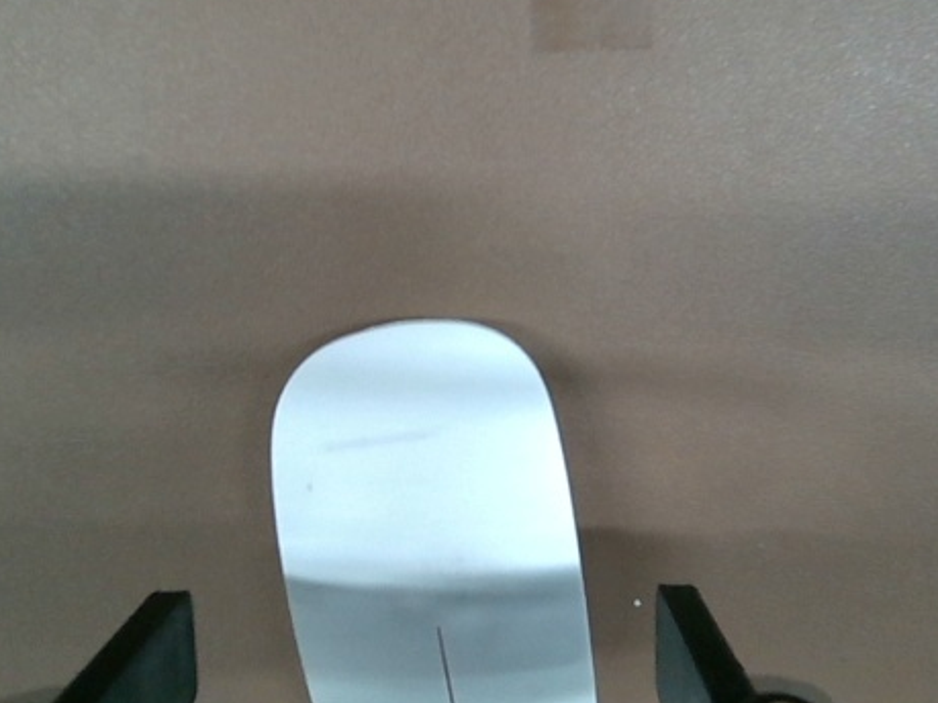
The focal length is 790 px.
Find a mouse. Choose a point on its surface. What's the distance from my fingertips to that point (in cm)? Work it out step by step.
Where the fingertips would meet: at (428, 604), depth ≈ 16.4 cm
Mouse: at (424, 516), depth ≈ 16.3 cm
Forward = object depth - fingertip depth = 16.3 - 16.4 = -0.1 cm
Right of the fingertips ≈ -0.1 cm
Down from the fingertips ≈ -1.9 cm
Straight-line distance = √(forward² + right² + down²) = √((-0.1)² + (-0.1)² + (-1.9)²) = 1.9 cm
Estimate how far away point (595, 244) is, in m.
0.159
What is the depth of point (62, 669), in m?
0.175
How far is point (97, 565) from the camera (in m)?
0.171
